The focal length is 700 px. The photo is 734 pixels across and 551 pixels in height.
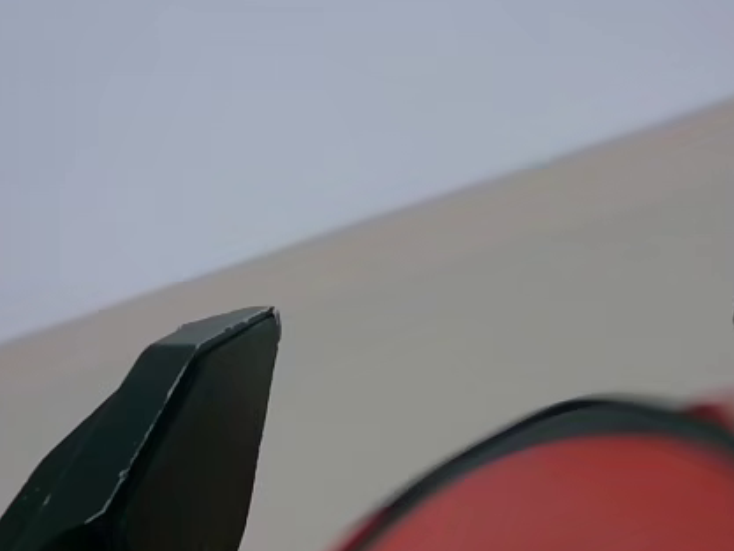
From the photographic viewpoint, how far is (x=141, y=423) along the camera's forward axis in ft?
0.229

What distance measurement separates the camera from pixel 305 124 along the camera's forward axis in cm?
64.2

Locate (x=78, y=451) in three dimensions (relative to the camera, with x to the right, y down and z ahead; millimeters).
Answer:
(-27, 16, 68)

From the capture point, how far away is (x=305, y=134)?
647 mm

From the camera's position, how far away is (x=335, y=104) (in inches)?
24.95

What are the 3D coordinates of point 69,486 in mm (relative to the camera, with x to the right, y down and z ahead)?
(-26, 19, 64)

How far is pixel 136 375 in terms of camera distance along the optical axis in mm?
77

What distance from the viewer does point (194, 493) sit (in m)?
0.075

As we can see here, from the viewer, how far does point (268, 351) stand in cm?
10.3

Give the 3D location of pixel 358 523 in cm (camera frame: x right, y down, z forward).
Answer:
(-0.3, 10.6, 30.2)

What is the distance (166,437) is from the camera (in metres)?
0.069

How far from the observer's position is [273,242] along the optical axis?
696 mm

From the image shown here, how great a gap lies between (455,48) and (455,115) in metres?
0.061

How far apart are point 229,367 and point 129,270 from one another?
2.172 ft

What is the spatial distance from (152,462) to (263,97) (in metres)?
0.596

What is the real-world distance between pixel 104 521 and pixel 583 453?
9.95 inches
